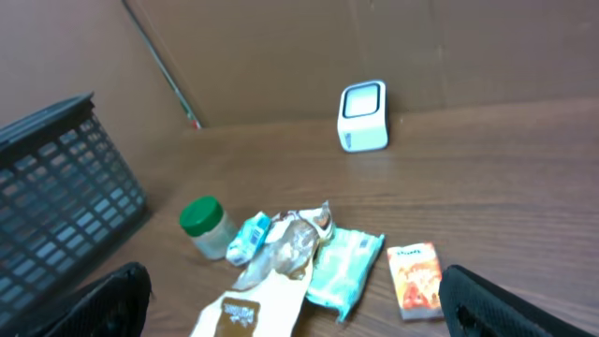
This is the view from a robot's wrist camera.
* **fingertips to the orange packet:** 27 cm
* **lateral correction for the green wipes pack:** right
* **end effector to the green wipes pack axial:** 22 cm
